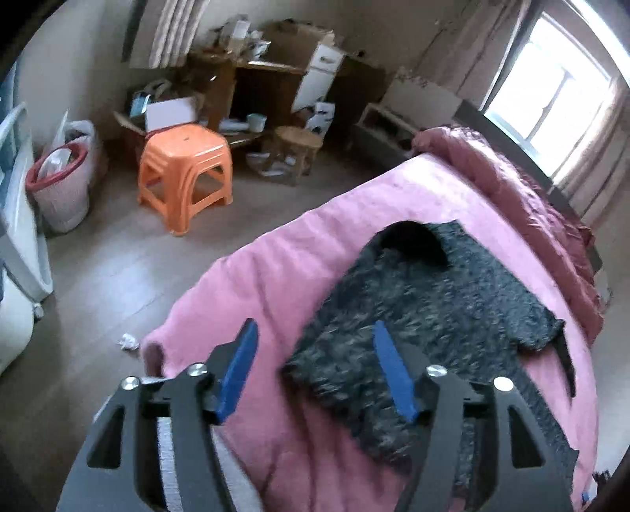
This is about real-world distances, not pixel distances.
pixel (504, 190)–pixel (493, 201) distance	9 centimeters.
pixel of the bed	(283, 284)
